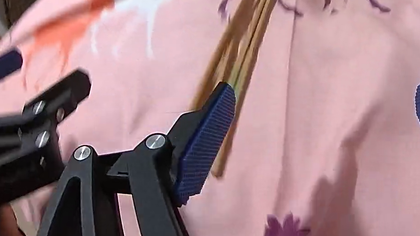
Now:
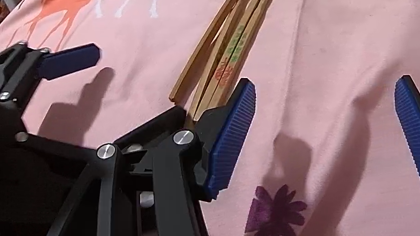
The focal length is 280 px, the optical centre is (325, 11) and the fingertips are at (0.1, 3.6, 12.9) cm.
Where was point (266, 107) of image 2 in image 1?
[266, 148]
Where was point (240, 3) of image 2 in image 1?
[233, 44]
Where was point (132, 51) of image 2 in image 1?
[133, 93]
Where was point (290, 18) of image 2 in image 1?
[280, 60]
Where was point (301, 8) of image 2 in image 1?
[289, 49]
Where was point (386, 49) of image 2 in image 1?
[369, 90]
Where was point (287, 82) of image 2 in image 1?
[283, 126]
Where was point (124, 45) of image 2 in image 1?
[125, 86]
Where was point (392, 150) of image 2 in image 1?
[378, 186]
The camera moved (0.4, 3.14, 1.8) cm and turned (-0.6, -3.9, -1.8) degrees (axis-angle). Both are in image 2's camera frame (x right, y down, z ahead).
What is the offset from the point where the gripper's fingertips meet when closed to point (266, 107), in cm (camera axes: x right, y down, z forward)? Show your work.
In image 1: (266, 148)
Lens distortion: too large to triangulate
Depth by eye: about 14.9 cm
Right of the camera: about -3.4 cm
Down from the camera: about 5.4 cm
From the fingertips = (right, down, depth) - fingertips = (-3.4, 5.4, 14.9) - (0.1, 3.6, 12.9) = (-3.5, 1.8, 2.0) cm
Would closing now pinch that exact spot? no
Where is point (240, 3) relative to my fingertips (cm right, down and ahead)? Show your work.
In image 1: (233, 44)
Lens distortion: small
Without the rotation = (233, 44) rotated by (0.6, 3.9, 1.8) degrees = (253, 38)
Parallax in y = 38 - 3 = 35 px
Pixels from centre = 38 - 11 = 27 px
Depth = (focal length * move down - pixels from centre * move ahead) / parallax = (280 * 3.14 - 27 * 1.8) / 35 = (879.2 - 48.6) / 35 = 830.6 / 35 = 23.7 cm
Right of the camera: about -7.4 cm
Down from the camera: about -0.6 cm
From the fingertips = (right, down, depth) - fingertips = (-7.4, -0.6, 23.7) - (0.1, 3.6, 12.9) = (-7.5, -4.2, 10.8) cm
Would closing now pinch that exact spot? no
